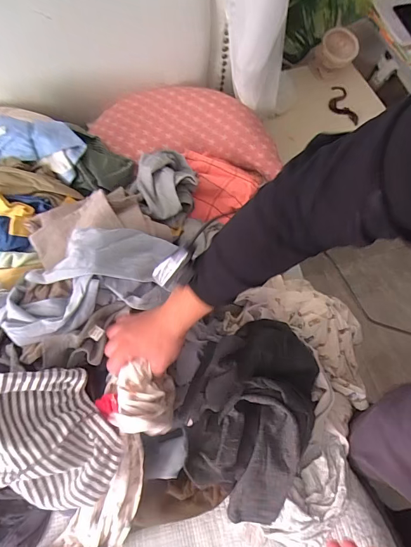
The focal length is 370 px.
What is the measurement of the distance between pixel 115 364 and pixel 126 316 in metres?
0.084

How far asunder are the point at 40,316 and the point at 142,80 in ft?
2.504

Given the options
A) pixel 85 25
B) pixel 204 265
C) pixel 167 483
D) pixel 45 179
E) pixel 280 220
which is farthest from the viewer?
pixel 85 25

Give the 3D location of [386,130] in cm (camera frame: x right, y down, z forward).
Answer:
(14.8, -11.7, 29.8)

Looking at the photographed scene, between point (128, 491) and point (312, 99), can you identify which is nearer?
point (128, 491)

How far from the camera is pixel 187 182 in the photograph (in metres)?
0.808

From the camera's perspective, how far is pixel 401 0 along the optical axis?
1252 millimetres

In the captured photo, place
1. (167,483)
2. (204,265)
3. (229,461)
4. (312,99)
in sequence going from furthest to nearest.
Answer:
(312,99)
(167,483)
(229,461)
(204,265)

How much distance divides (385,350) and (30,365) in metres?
1.342

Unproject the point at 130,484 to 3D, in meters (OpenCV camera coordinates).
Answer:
(-0.133, 0.377, 0.653)

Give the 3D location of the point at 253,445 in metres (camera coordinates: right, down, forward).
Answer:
(0.086, 0.311, 0.661)

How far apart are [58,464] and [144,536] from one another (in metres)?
0.282

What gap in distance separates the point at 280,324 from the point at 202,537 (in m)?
0.444

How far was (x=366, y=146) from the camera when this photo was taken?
1.032ft

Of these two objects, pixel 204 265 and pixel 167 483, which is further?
pixel 167 483

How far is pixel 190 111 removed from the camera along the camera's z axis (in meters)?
0.906

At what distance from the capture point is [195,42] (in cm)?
92.9

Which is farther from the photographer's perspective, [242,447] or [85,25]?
[85,25]

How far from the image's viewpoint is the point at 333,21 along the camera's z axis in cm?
124.7

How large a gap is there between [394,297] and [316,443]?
0.957 metres

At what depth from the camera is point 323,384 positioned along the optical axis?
2.468 feet

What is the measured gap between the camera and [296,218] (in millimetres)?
380

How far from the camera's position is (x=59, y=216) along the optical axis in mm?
739
